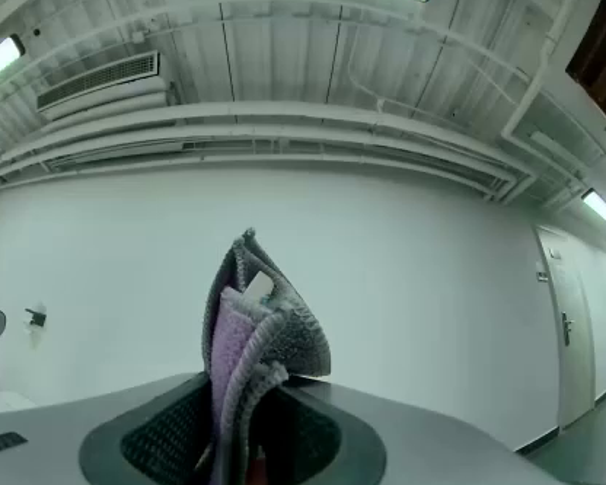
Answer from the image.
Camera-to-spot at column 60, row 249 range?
1.06m
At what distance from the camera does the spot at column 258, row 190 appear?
1.61m
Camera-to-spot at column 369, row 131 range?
1.57m
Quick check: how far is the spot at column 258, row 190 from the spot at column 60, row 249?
1.70m
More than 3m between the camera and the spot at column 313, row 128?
No
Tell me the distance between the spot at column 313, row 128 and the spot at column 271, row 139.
0.34m
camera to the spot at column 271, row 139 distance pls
1.62m
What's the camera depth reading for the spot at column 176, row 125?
1.34m
